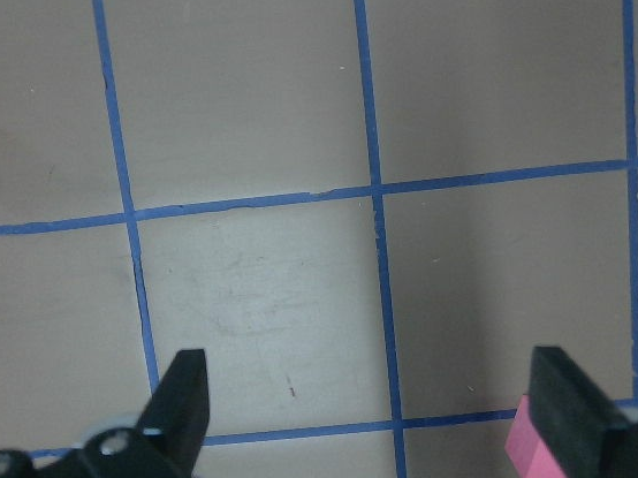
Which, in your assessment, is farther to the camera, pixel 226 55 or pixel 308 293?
pixel 308 293

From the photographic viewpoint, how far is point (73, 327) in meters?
0.546

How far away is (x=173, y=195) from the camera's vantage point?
521mm

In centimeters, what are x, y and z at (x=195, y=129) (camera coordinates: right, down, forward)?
(-11.7, -10.4, 51.0)

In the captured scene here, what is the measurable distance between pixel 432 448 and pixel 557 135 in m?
0.333

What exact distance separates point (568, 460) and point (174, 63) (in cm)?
47.6

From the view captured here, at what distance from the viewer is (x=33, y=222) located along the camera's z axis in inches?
20.89

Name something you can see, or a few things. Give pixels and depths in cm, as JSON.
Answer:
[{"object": "pink cube", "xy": [532, 452], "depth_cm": 48.6}]

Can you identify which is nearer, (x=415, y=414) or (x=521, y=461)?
(x=521, y=461)

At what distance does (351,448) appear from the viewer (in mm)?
554

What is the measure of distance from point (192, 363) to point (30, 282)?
18.88 inches

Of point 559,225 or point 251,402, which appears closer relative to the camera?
point 559,225

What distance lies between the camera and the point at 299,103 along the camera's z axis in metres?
0.502

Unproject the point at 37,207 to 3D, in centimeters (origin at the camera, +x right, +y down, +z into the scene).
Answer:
(-27.4, -3.0, 52.8)

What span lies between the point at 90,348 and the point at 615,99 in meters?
0.561

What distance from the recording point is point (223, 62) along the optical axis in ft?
1.639

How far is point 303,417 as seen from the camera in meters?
0.551

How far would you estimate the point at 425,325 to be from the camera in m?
0.531
